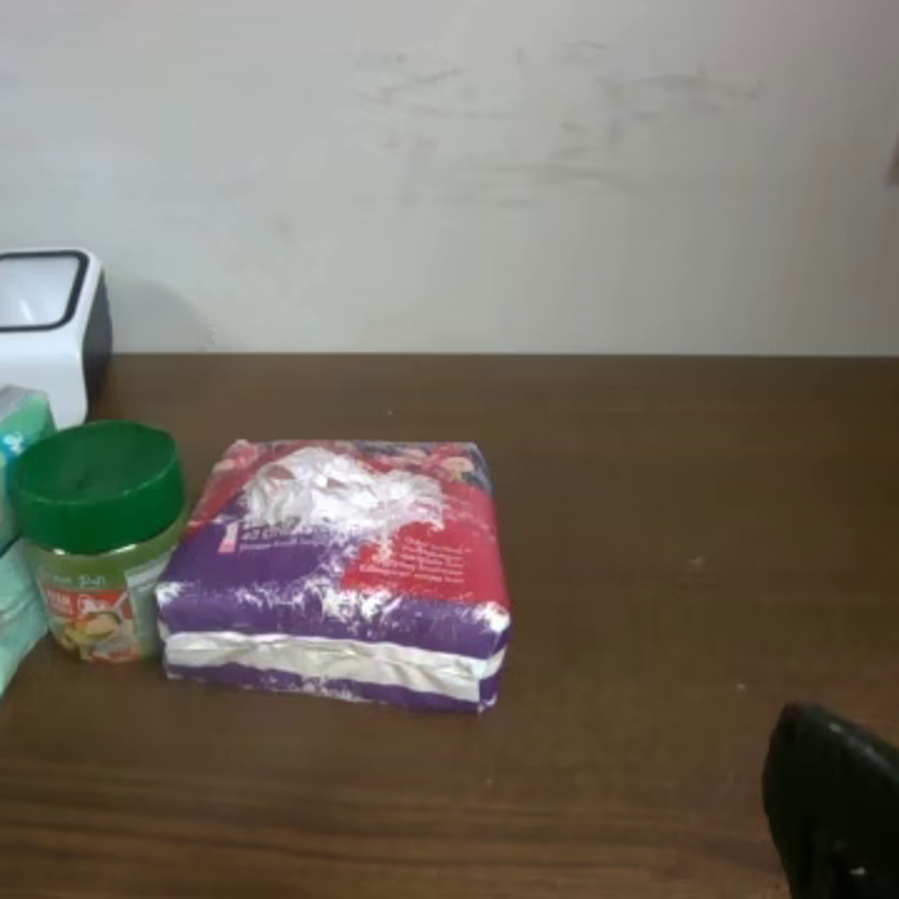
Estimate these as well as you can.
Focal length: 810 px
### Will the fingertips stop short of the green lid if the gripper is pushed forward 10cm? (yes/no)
yes

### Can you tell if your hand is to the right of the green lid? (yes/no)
yes

